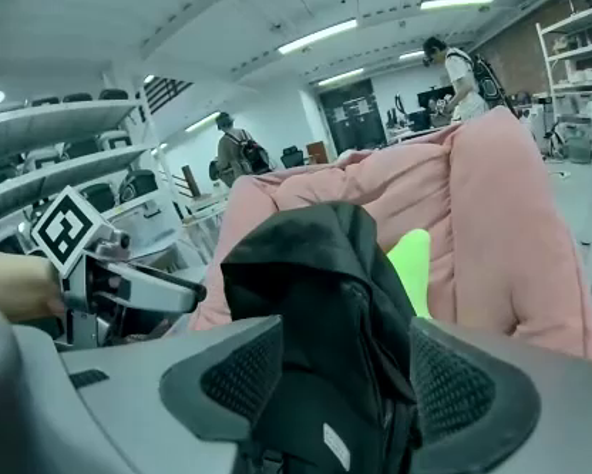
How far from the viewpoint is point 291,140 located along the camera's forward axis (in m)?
4.871

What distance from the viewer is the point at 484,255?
223 millimetres

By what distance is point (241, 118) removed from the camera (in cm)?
494.6

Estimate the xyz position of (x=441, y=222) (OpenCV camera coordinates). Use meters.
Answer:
(0.244, -0.020, 0.308)

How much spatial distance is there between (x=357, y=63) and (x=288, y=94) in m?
1.987

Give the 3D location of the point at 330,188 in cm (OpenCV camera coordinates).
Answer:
(6.9, -9.8, 42.2)

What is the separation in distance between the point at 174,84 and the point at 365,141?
4954mm

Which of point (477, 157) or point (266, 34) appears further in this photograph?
point (266, 34)

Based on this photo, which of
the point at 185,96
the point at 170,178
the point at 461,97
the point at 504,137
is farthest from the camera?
the point at 185,96

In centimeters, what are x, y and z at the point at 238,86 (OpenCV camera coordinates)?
(-140.4, -327.6, 413.3)

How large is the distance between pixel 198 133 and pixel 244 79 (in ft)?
5.861

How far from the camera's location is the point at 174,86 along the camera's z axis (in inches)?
162.87

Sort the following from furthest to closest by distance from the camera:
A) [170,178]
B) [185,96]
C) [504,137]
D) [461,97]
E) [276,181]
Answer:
[185,96] → [170,178] → [461,97] → [276,181] → [504,137]

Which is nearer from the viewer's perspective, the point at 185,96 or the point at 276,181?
the point at 276,181

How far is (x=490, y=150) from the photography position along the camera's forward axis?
224 mm

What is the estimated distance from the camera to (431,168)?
0.316 m

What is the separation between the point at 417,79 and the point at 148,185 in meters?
6.414

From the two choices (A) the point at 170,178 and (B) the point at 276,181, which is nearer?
(B) the point at 276,181

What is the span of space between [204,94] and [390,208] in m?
5.565

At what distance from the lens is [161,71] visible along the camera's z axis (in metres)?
2.439

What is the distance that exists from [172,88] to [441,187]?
6.015 meters

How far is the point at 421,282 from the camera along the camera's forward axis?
0.887 feet

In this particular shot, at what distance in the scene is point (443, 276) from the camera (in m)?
0.293
